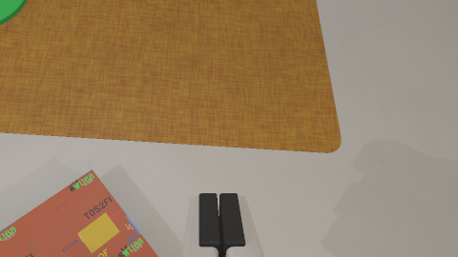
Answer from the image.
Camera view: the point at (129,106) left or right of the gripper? Left
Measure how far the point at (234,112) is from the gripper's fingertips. 0.154 m
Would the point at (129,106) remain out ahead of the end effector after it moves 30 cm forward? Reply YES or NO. NO
